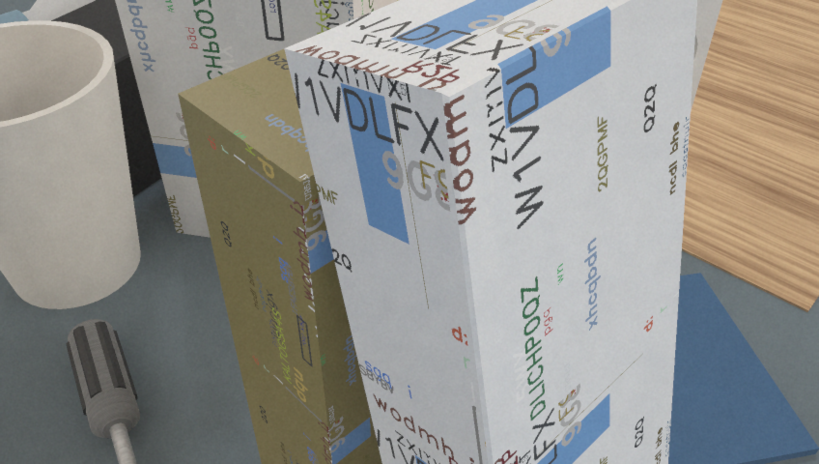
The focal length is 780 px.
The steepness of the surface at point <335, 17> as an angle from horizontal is 90°.
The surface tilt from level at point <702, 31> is 90°.
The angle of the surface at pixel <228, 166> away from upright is 0°.
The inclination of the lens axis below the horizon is 42°.
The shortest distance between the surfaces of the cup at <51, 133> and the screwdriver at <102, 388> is 0.019 m.
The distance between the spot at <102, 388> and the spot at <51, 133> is 0.079 m.
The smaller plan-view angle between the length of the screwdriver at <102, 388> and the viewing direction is 28°.
